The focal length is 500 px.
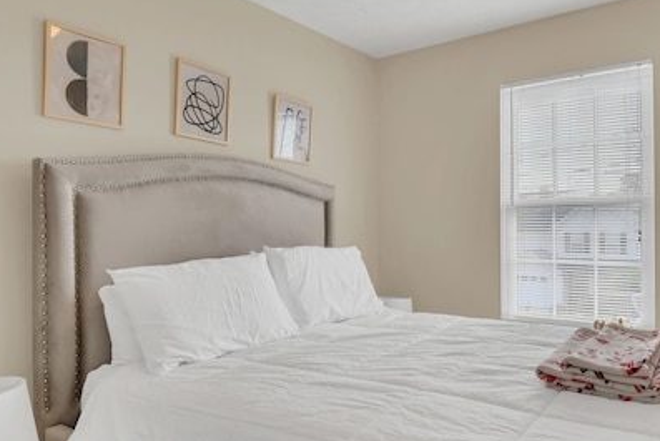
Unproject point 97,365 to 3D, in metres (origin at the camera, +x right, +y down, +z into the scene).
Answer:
(-0.97, 0.62, 2.29)

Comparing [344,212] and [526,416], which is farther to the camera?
[344,212]

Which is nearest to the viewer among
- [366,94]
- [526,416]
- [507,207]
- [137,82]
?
[526,416]

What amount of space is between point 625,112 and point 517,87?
743 mm

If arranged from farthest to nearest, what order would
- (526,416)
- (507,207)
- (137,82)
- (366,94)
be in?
(366,94), (507,207), (137,82), (526,416)

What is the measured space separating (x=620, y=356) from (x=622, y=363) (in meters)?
0.10

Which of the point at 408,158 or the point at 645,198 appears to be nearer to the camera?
the point at 645,198

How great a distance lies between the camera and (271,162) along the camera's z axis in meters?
3.29

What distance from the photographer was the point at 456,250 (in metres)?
3.58

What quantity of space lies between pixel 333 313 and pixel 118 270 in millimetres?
1051

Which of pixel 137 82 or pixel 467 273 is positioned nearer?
pixel 137 82

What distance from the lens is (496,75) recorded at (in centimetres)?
339

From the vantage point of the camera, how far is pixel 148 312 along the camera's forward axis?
2.08 m

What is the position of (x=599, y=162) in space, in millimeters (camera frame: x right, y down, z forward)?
(1700, -369, 2906)

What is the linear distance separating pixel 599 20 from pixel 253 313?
2.69 meters

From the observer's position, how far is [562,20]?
3.07m

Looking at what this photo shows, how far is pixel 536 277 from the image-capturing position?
319 centimetres

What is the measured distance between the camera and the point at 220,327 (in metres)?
2.17

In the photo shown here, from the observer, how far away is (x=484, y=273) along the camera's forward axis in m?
3.43

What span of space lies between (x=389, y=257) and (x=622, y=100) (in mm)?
2018

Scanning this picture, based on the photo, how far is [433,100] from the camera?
12.3ft

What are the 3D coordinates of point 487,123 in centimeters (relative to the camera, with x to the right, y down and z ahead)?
(114, -69, 344)

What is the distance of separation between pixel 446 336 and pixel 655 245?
4.96ft
